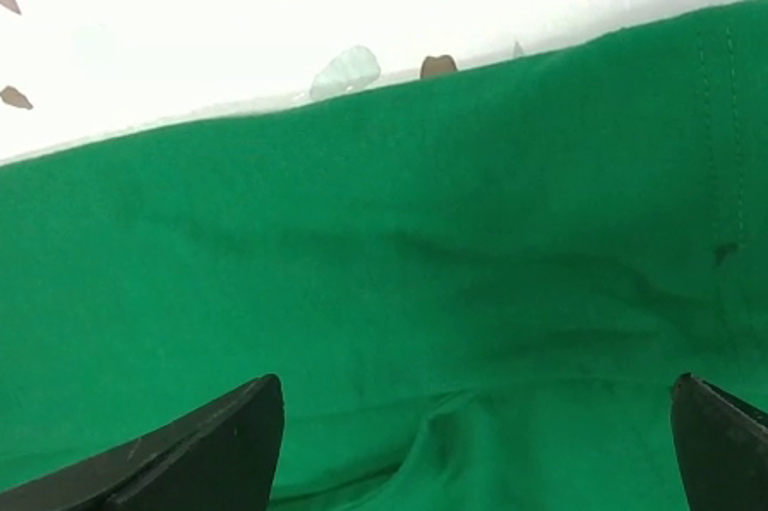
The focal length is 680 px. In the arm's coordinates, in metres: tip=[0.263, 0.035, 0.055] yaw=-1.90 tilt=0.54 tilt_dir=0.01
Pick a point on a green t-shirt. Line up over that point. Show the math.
Green t-shirt: at (477, 266)
Where the gripper would land: (506, 323)
Error right in the picture ≈ -0.007 m
Error up in the picture ≈ 0.015 m
Picture right, in the arm's axes = (cos(yaw), sin(yaw)) = (cos(-1.90), sin(-1.90)) = (-0.323, -0.946)
Picture up, in the arm's axes = (-sin(yaw), cos(yaw)) = (0.946, -0.323)
Move = error right × picture right + error up × picture up = -0.007 × (-0.323, -0.946) + 0.015 × (0.946, -0.323) = (0.016, 0.002) m
Goal = tip + move = (0.263, 0.035) + (0.016, 0.002) = (0.279, 0.037) m
Distance to move = √(0.016² + 0.002²) = 0.016 m
Lined up already (within 0.02 m)? 0.016 < 0.02, so yes
